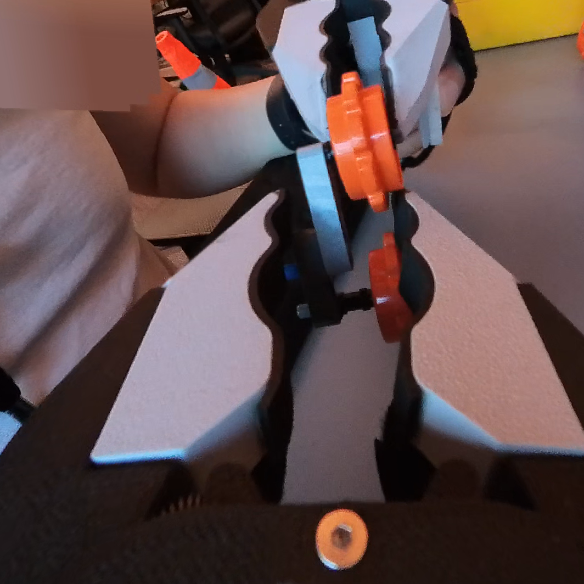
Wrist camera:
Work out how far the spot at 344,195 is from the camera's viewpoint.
About 10.6 in from the camera.
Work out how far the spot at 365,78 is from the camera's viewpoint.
About 7.8 in from the camera.
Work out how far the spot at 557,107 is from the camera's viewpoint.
About 11.2 in from the camera.
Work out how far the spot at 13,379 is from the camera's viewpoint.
About 9.5 in from the camera.
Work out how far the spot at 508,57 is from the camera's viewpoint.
About 14.3 in from the camera.
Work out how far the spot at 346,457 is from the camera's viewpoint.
About 7.2 in from the camera.
